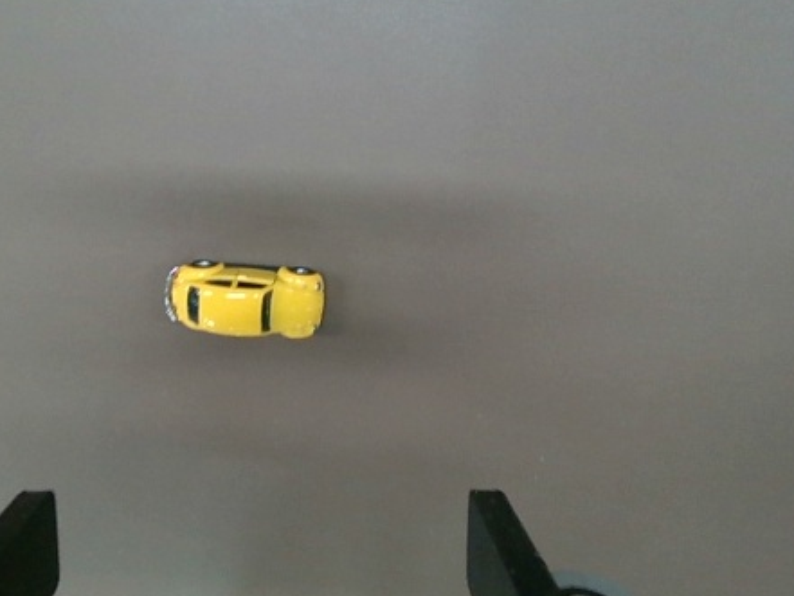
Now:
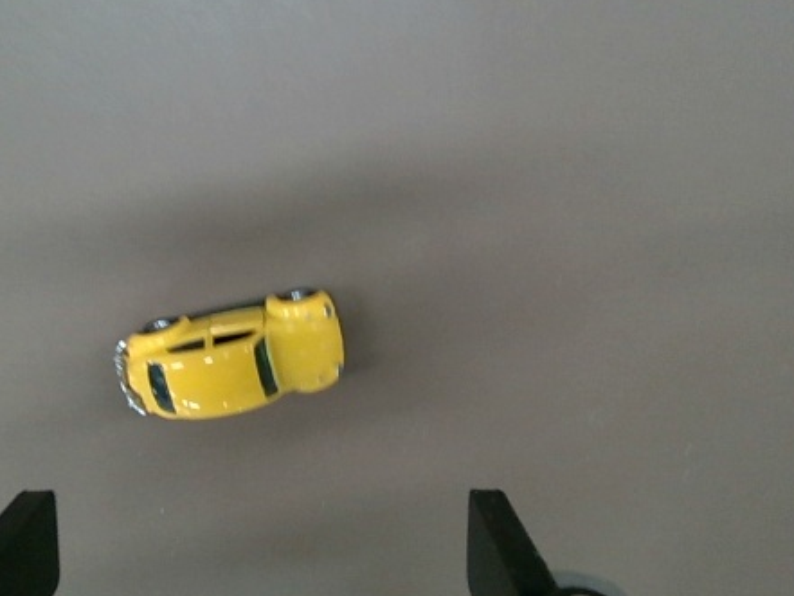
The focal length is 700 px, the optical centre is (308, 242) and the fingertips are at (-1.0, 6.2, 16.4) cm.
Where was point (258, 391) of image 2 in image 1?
[257, 326]
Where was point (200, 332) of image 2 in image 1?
[230, 276]
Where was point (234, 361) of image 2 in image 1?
[247, 301]
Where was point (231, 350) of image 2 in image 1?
[247, 293]
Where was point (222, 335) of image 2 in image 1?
[244, 282]
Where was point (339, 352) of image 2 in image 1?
[318, 316]
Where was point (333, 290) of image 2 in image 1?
[327, 274]
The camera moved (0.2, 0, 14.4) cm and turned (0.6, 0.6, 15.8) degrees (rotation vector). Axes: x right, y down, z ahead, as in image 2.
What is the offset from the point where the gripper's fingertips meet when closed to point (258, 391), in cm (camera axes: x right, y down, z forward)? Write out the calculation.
Same point in image 1: (257, 326)
Lens distortion: small
Corrected for the turn = (257, 326) rotated by (-0.6, -0.6, -15.8) degrees = (276, 345)
Disparity in y = 345 - 391 = -46 px
Pixels from centre = 345 - 242 = 103 px
Depth = (focal length * move down - pixels from centre * move ahead) / disparity = (700 * 0 - 103 * 14.4) / (-46) = (0 - 1483.2) / (-46) = -1483.2 / (-46) = 32.2 cm
Right of the camera = (x - centre x) * depth / focal length = (258 - 308) * 32.2 / 700 = -2.3 cm
Down from the camera = (y - centre y) * depth / focal length = (391 - 242) * 32.2 / 700 = 6.9 cm
Offset = (right, down, depth) - fingertips = (-2.3, 6.9, 32.2) - (-1.0, 6.2, 16.4) = (-1.3, 0.7, 15.8) cm
Would closing now pinch that exact spot? no
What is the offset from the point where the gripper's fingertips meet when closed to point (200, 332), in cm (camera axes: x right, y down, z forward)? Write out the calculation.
Same point in image 1: (230, 276)
Lens distortion: small
Corrected for the turn = (230, 276) rotated by (-0.6, -0.6, -15.8) degrees = (236, 304)
Disparity in x = 236 - 200 = 36 px
Pixels from centre = 236 - 308 = -72 px
Depth = (focal length * move right - pixels from centre * move ahead) / disparity = (700 * 0.2 - (-72) * 14.4) / 36 = (140 - (-1036.8)) / 36 = 1176.8 / 36 = 32.7 cm
Right of the camera = (x - centre x) * depth / focal length = (200 - 308) * 32.7 / 700 = -5.0 cm
Down from the camera = (y - centre y) * depth / focal length = (332 - 242) * 32.7 / 700 = 4.2 cm
Offset = (right, down, depth) - fingertips = (-5.0, 4.2, 32.7) - (-1.0, 6.2, 16.4) = (-4.0, -2.0, 16.3) cm
Would closing now pinch that exact spot? no
